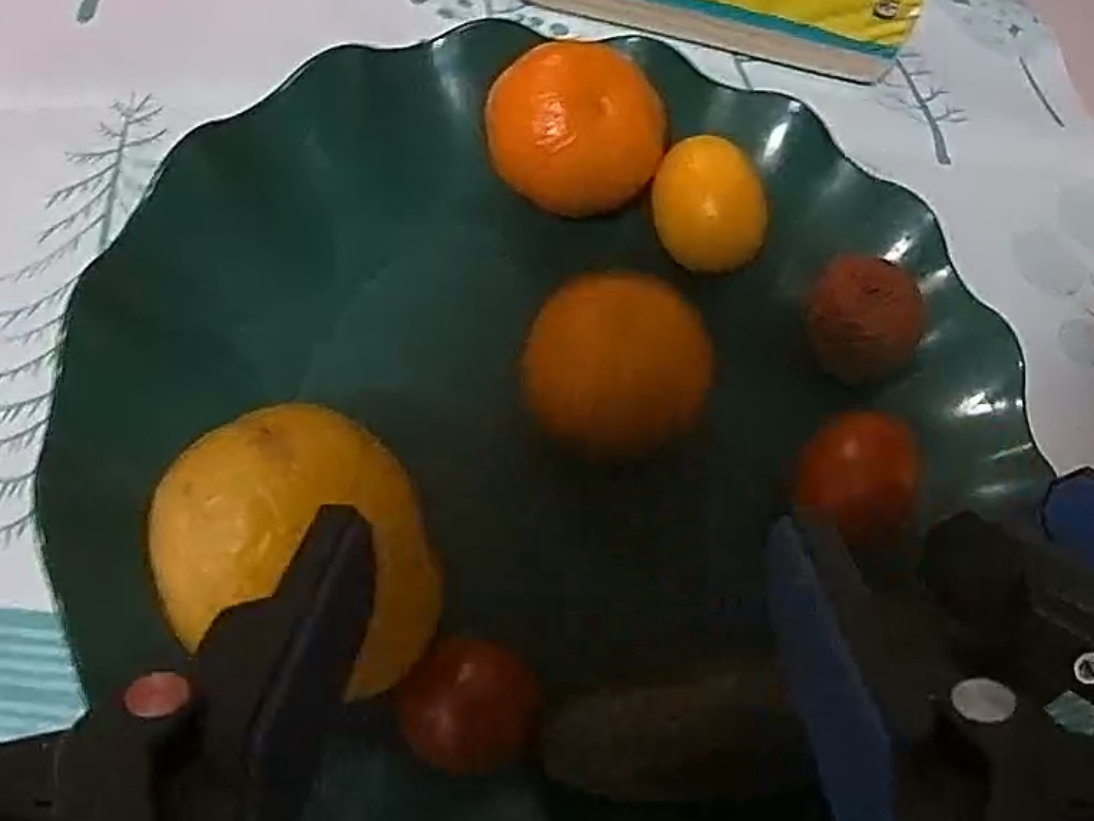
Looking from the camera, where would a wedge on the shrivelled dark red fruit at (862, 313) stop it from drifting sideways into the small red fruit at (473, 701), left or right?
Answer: Left.
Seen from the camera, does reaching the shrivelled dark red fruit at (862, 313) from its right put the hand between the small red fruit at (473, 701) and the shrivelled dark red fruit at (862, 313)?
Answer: No.
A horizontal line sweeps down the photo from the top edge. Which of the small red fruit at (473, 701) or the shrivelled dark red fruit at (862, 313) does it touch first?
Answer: The shrivelled dark red fruit.
